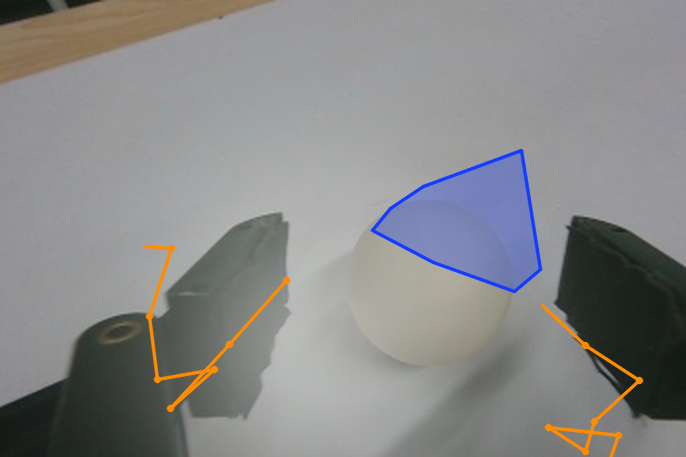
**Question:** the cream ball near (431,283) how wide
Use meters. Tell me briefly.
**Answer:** That'd be about 0.037 m.

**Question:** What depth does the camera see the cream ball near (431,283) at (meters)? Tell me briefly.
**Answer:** Estimated at 0.085 m.

